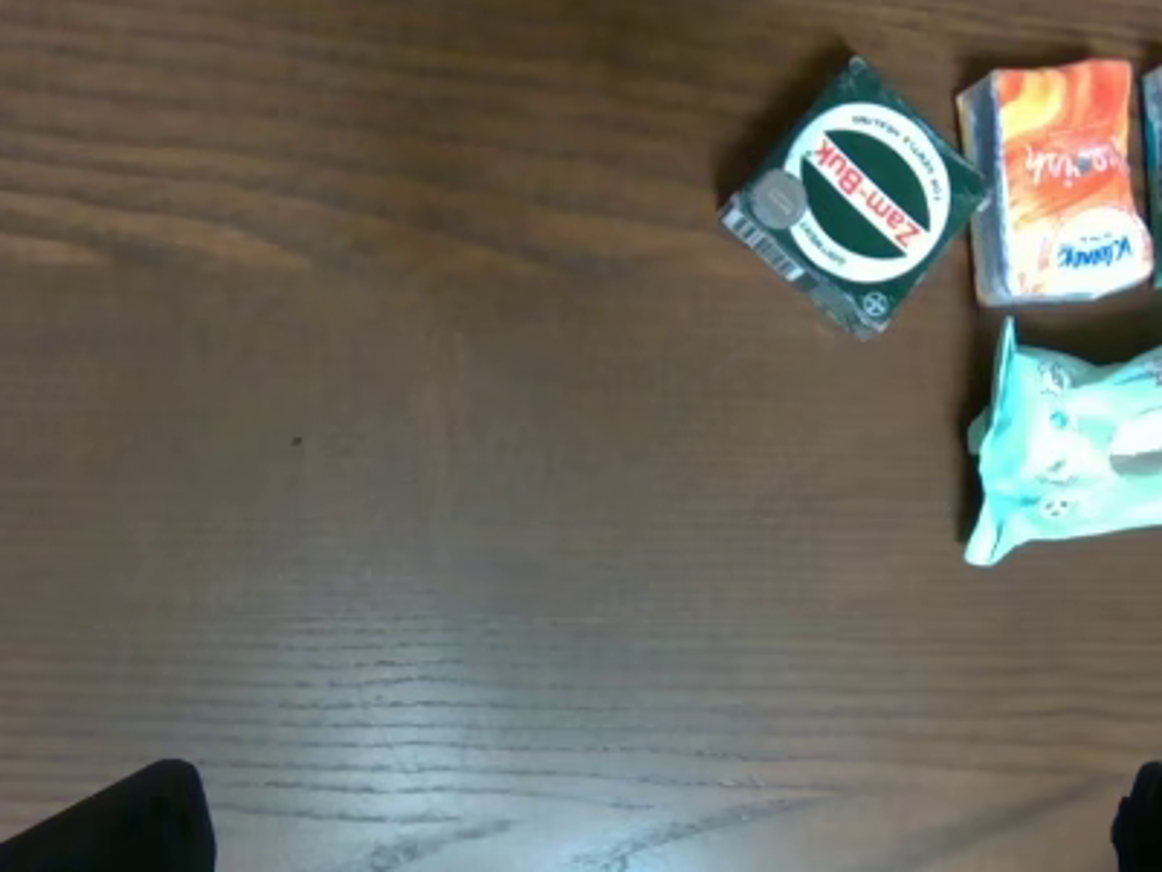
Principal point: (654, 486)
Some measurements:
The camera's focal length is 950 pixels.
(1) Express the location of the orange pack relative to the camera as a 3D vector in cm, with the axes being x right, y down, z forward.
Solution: [12.3, -11.6, 29.7]
